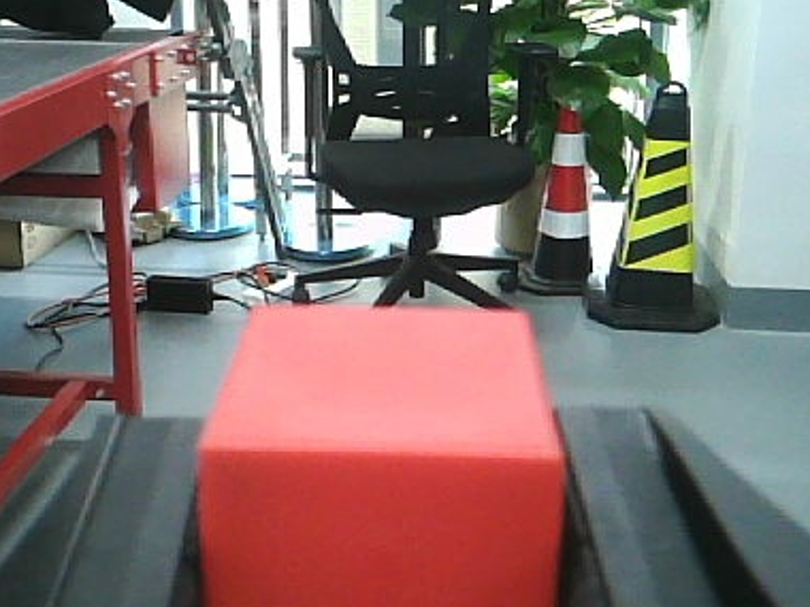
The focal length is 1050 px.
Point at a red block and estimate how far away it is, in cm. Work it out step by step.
Location: (380, 452)
Endpoints: (201, 523), (559, 523)
Span in the image = 559 - 201 = 358 px
True span ≈ 3.1 cm
Distance from the camera = focal length × true span / span in the image = 1050 × 3.1 / 358 = 9.1 cm
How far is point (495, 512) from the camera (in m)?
0.090
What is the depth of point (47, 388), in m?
2.089
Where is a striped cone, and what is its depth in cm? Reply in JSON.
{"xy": [561, 267], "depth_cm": 293.6}
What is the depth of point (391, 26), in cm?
288.7
